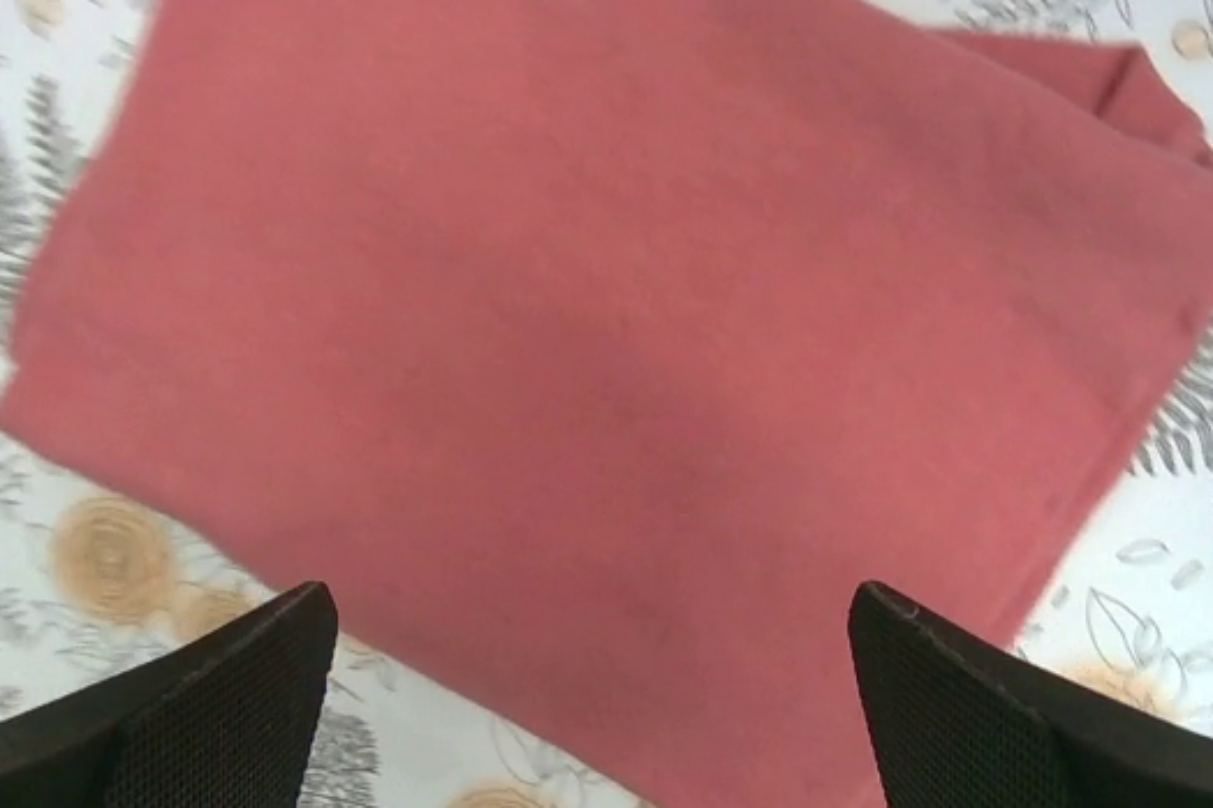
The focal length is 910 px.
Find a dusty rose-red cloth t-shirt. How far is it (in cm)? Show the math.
Pixel: (584, 292)
Opposite edges: (163, 6), (1075, 533)
Apparent span = √((1075 - 163)² + (533 - 6)²) = 1053 px
Real span ≈ 26.6 cm
Distance from the camera = focal length · real span / apparent span = 910 · 26.6 / 1053 = 23.0 cm
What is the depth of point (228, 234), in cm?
23.7
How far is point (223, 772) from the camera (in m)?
0.106
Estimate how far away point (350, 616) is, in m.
0.252
